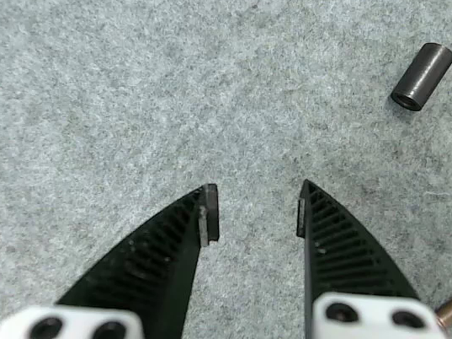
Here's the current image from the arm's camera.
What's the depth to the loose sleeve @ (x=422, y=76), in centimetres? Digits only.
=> 18.4
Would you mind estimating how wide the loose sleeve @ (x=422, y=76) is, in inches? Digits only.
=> 0.6
